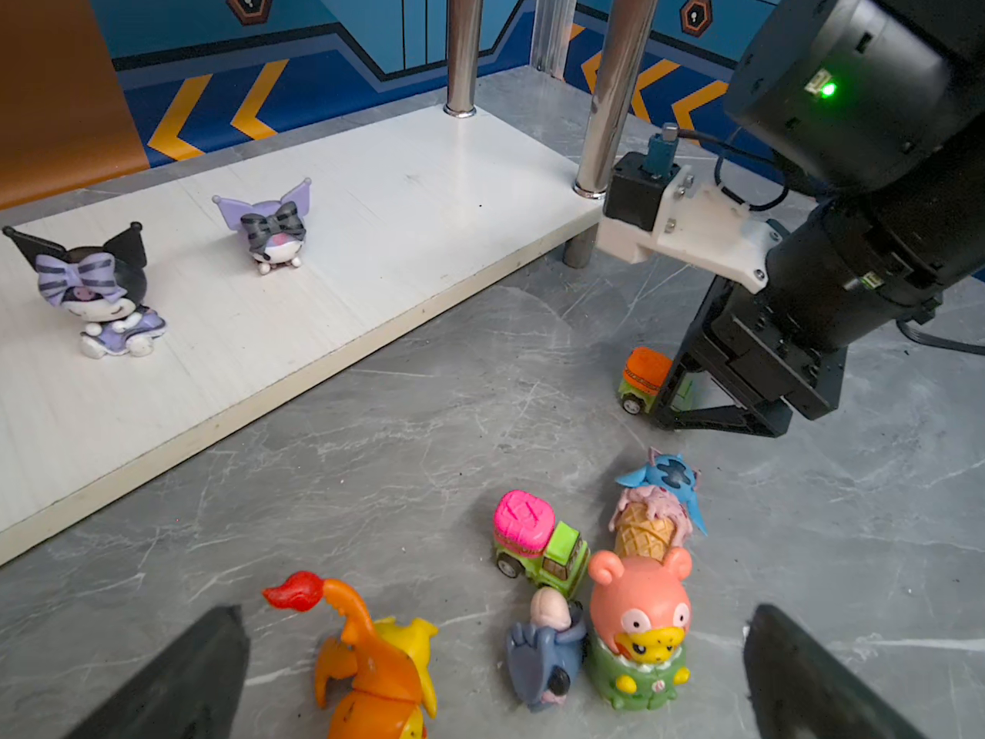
Prompt: Vertical misalignment, gripper frame, to the orange spiky creature: how much and which way?
[1] 11cm up
[2] 11cm down
Response: [2] 11cm down

Prompt: Along the approach axis, how far is the pink-topped green block ahead of the jaws?
[1] 12cm
[2] 7cm
Response: [1] 12cm

Prompt: Is the gripper going to be short of the cone even after moving 10cm in the direction it points?
[1] Yes
[2] No
Response: [1] Yes

Prompt: Operator check: the cone left or right of TCP?
[1] left
[2] right
Response: [2] right

Prompt: Tell me whether the orange spiky creature is left or right of the end effector.
[1] right
[2] left
Response: [2] left

Prompt: What lateral correction lines the TCP up with the pink-topped green block?
[1] 2cm right
[2] 2cm left
Response: [1] 2cm right

Prompt: How far forward must the end effector still travel before its fingertips come level with the orange spiky creature?
[1] 27cm
[2] 13cm
[3] 6cm
[4] 3cm
Response: [3] 6cm

